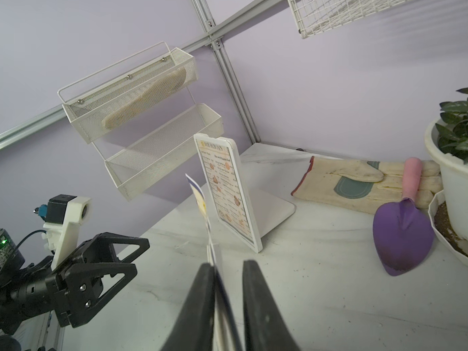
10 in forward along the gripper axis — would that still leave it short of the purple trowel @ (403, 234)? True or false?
false
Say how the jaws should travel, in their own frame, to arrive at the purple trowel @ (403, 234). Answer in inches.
The gripper should go 10.0 in right, 6.5 in down and 7.0 in forward.
